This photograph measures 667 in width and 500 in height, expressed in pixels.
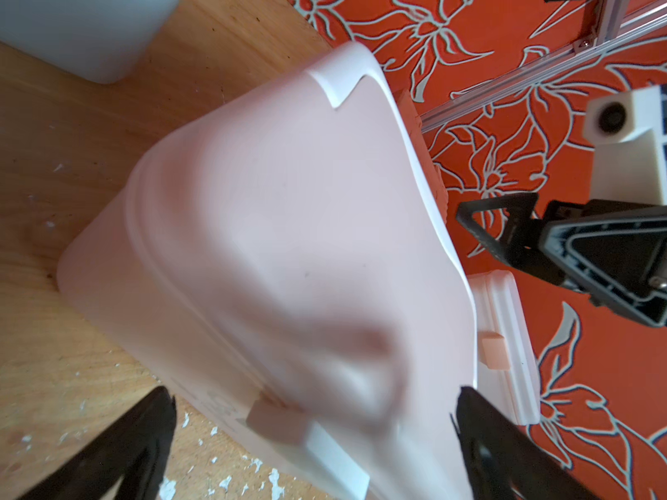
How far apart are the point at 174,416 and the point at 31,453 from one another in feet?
0.33

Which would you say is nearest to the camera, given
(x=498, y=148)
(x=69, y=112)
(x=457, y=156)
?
(x=69, y=112)

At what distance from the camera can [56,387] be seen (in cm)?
13.6

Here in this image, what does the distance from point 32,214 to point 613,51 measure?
905mm

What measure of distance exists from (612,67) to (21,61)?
87.8 cm

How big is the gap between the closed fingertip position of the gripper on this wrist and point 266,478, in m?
0.18

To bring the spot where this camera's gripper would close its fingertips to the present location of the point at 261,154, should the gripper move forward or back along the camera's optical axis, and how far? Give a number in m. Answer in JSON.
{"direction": "back", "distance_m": 0.017}

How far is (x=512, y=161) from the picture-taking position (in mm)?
672

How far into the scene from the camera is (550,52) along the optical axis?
24.13 inches

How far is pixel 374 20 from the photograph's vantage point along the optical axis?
18.41 inches

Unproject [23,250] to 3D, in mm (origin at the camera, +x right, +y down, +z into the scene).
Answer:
(-159, 0, 133)

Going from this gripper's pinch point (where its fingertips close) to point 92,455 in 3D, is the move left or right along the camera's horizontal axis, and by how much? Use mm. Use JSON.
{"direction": "left", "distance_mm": 50}

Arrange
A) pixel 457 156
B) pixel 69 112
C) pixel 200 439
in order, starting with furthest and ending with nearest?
pixel 457 156 → pixel 200 439 → pixel 69 112

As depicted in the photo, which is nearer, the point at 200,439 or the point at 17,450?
the point at 17,450

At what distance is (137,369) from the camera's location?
0.17 meters

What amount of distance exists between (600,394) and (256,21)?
834 mm

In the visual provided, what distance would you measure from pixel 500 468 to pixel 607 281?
171 mm

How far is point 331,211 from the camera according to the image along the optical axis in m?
0.10

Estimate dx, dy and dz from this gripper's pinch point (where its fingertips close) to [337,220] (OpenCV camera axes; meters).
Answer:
(0.007, -0.058, 0.001)

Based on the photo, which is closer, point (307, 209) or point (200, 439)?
point (307, 209)

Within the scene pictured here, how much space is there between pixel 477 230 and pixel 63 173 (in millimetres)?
304

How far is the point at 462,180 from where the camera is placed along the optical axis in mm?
734

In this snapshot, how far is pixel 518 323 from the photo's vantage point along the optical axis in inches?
17.72

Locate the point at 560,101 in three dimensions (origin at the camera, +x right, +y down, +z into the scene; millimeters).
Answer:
(483, -299, 623)

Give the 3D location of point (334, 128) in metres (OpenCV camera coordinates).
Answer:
(0.000, -0.043, 0.105)

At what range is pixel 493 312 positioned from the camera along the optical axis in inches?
17.96
